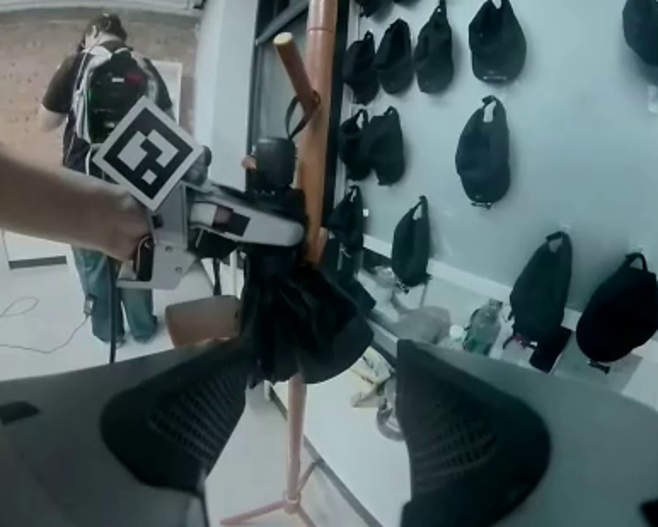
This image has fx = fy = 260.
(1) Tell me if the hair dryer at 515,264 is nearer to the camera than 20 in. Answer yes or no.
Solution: not in frame
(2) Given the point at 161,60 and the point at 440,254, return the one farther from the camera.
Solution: the point at 161,60
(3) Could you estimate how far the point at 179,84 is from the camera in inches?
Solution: 70.6 in
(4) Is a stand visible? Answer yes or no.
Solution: yes
